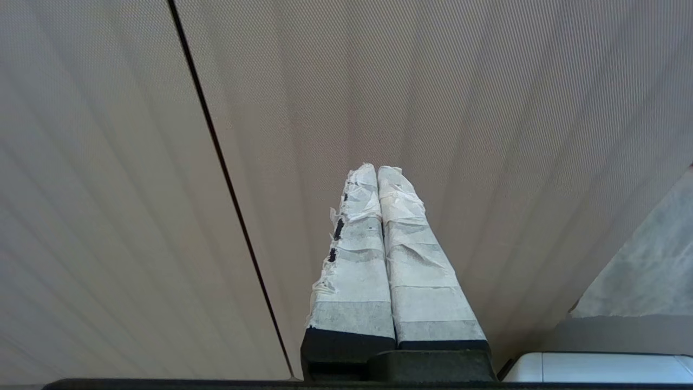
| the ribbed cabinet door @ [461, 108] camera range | 27 cm |
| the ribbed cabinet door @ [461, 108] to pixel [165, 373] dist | 64 cm |
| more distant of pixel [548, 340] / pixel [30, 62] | pixel [548, 340] |
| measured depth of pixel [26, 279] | 41 cm |
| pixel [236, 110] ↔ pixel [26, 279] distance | 37 cm |
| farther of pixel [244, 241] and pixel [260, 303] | pixel [260, 303] |
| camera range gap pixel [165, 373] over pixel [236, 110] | 34 cm |
